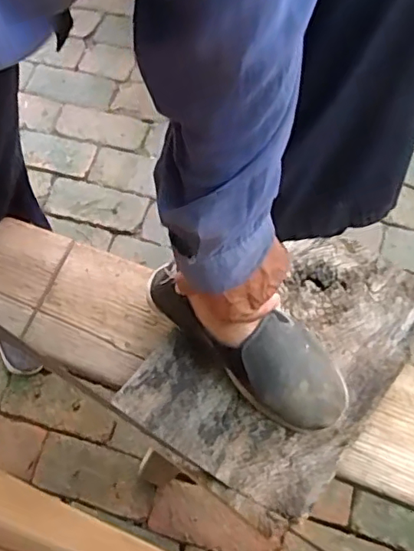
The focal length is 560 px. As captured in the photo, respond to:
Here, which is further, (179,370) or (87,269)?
(87,269)

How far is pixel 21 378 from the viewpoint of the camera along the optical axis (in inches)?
44.52

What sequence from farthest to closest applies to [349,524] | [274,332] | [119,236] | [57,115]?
[57,115] > [119,236] > [349,524] > [274,332]

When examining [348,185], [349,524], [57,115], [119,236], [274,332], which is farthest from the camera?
[57,115]

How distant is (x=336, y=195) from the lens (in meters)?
0.484

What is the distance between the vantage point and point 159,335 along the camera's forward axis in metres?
0.679

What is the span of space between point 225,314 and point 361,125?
0.196 meters

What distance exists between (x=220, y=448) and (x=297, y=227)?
0.255 m

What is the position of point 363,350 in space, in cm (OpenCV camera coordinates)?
(17.8, 8.8, 65.1)

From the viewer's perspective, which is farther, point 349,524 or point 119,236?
point 119,236

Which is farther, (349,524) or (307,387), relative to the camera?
(349,524)

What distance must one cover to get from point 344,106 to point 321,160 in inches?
2.02

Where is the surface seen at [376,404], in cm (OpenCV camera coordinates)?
(19.0, 14.7, 63.5)

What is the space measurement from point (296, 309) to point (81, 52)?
3.876ft

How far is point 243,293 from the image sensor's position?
0.503 meters

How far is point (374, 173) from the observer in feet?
1.531

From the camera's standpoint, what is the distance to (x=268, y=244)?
0.485 meters

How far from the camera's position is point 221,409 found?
0.614 m

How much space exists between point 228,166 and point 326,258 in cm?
34.7

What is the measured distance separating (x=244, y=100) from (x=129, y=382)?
37.2 cm

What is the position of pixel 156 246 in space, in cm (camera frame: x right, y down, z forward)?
(-12.0, -6.3, 128.5)

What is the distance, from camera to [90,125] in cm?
145.2

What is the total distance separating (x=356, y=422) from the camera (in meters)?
0.620
